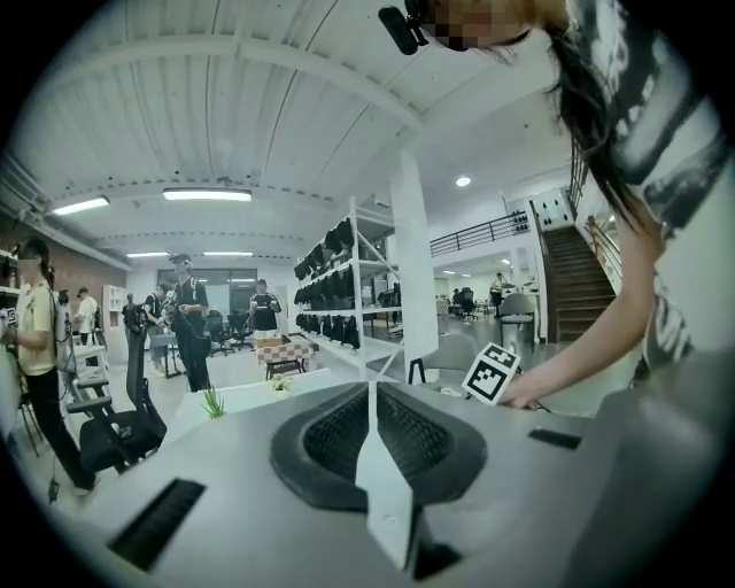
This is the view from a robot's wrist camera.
How far into the scene is pixel 267,263, counting from the camera? A rough figure will do.
Answer: 498 cm or so.
Along the optical axis, what's the offset from pixel 426,280 to pixel 469,217? A rough figure will do.
Answer: 437 cm, approximately.
Say the depth of pixel 498,175. A rough figure will do.
Answer: It's 436 cm away.
camera to pixel 272,281 distance pls
A rough figure will do.
Answer: The depth is 503 cm.
